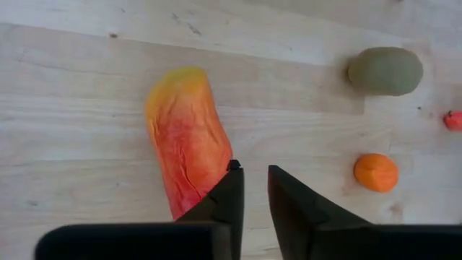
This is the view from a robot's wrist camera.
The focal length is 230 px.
direction to move the longer red-orange fruit at <190, 141> to reach the olive-brown oval toy fruit at <385, 69>, left or right: right
toward the olive-brown oval toy fruit at <385, 69>, the camera-relative depth direction for the longer red-orange fruit at <190, 141>: farther
